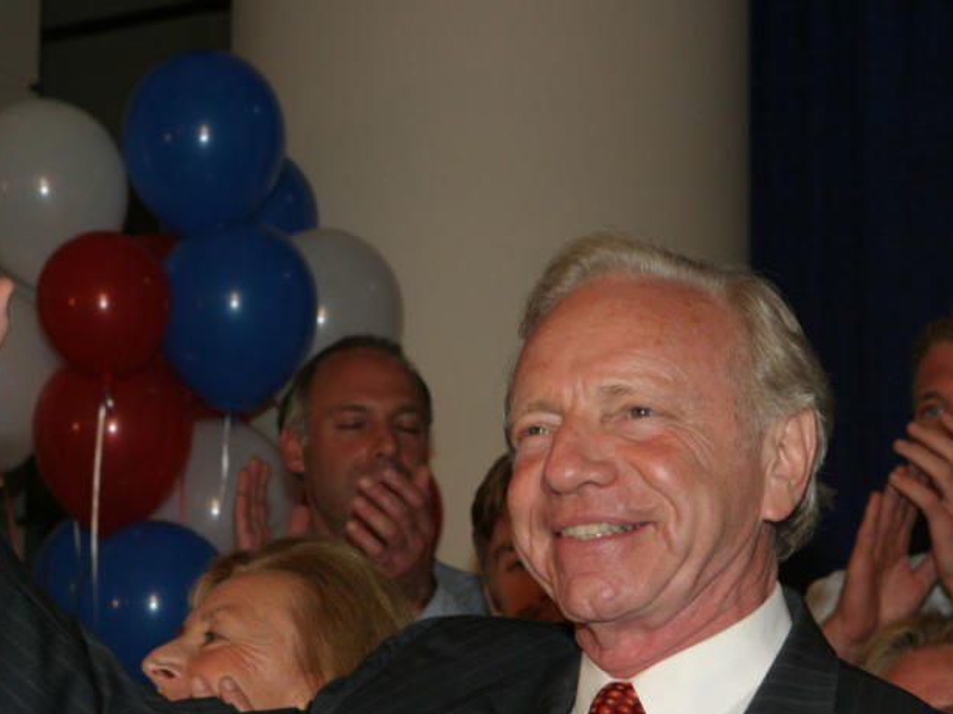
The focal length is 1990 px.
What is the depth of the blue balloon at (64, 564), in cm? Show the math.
Edge pixels: (70, 519), (70, 614)
Real size ≈ 22.6 cm
Size in pixels = 614 − 519 = 95 px
Distance = focal length × real size / size in pixels = 1990 × 22.6 / 95 = 473.4 cm
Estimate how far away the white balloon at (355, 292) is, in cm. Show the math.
Edge pixels: (311, 229), (325, 348)
Real size ≈ 28.6 cm
Size in pixels = √((325 − 311)² + (348 − 229)²) = 120 px
Distance = focal length × real size / size in pixels = 1990 × 28.6 / 120 = 474.3 cm
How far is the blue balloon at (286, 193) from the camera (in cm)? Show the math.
Edge pixels: (296, 163), (265, 224)
Real size ≈ 17.2 cm
Size in pixels = √((296 − 265)² + (224 − 163)²) = 68 px
Distance = focal length × real size / size in pixels = 1990 × 17.2 / 68 = 503.4 cm
